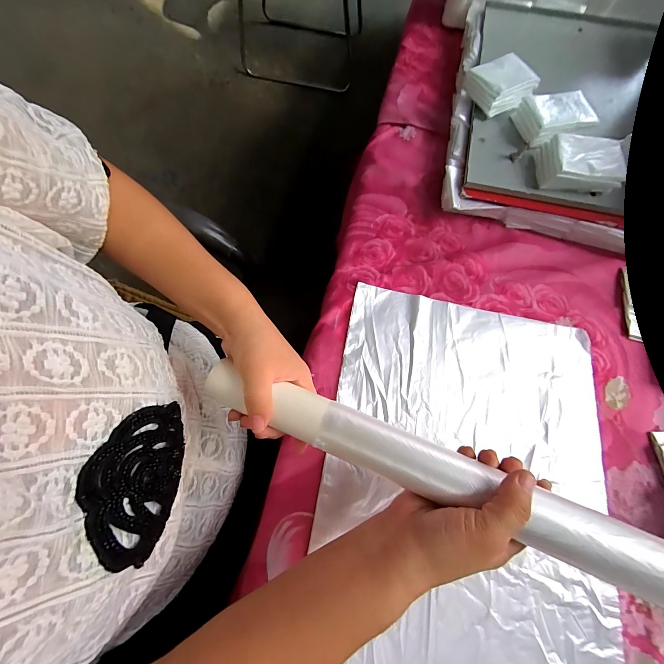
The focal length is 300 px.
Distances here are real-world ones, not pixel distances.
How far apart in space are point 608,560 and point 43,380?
1.137 ft

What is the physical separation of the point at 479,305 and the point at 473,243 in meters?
0.09

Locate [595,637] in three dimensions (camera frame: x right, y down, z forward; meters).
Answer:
(0.235, 0.273, 0.267)

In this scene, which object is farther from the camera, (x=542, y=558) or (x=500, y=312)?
(x=500, y=312)

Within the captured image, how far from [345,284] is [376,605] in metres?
0.30

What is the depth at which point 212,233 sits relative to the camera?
387 millimetres

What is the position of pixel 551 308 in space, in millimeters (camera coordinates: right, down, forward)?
(277, -30, 376)

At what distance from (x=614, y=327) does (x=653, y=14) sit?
1.695 feet

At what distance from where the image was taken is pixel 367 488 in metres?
0.30

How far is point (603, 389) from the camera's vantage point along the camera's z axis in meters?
0.34

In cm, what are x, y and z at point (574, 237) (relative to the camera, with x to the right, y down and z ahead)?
(32.3, -12.6, 39.8)

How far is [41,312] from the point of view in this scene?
155 millimetres

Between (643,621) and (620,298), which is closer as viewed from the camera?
(643,621)

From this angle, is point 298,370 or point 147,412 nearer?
point 147,412

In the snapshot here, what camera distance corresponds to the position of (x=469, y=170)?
387 mm

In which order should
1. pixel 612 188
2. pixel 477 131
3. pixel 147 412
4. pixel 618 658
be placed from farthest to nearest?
pixel 477 131 → pixel 612 188 → pixel 618 658 → pixel 147 412

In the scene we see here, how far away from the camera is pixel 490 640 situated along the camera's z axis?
0.858 ft

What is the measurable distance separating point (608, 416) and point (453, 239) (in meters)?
0.27

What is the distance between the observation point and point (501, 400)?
334 mm

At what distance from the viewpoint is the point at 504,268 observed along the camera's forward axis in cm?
39.3

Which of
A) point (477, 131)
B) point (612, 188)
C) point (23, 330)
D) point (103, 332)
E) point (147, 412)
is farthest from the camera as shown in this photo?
point (477, 131)

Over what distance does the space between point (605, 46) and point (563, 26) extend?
74 mm

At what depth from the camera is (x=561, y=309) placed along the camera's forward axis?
375 millimetres
